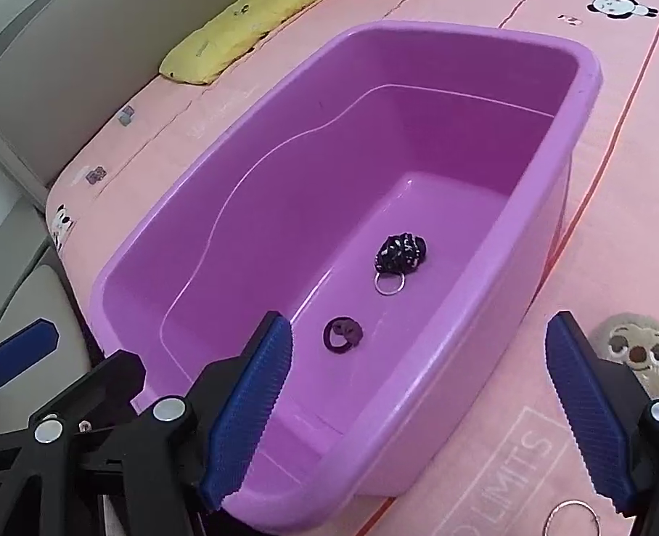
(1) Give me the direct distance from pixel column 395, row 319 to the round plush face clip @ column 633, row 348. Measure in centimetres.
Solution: 21.3 cm
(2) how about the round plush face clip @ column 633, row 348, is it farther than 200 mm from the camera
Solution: Yes
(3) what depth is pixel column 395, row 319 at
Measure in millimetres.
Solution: 411 mm
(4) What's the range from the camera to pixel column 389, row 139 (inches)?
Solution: 18.1 in
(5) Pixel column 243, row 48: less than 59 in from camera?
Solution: Yes
